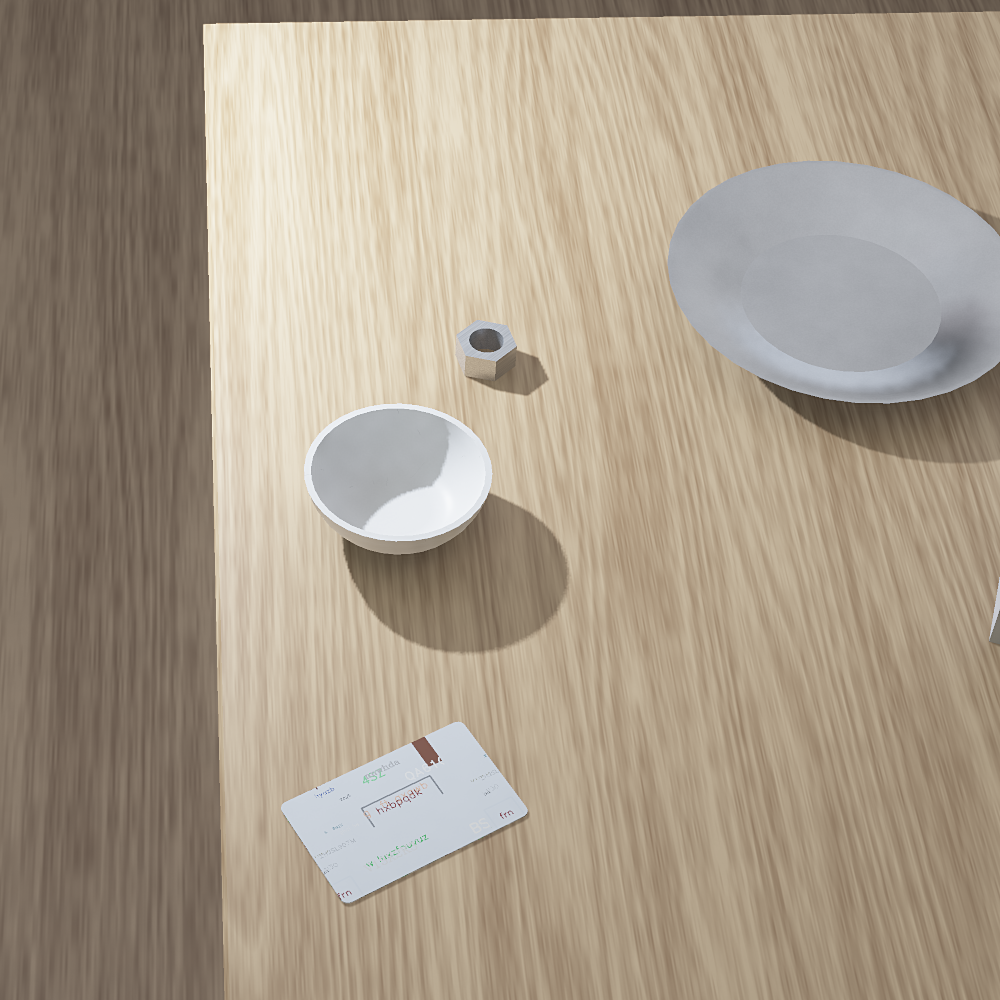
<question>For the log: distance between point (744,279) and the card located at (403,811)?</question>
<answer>Roughly 361 mm</answer>
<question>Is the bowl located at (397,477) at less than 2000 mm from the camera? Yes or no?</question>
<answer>Yes</answer>
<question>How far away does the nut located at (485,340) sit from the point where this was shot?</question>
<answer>Roughly 1093 mm</answer>
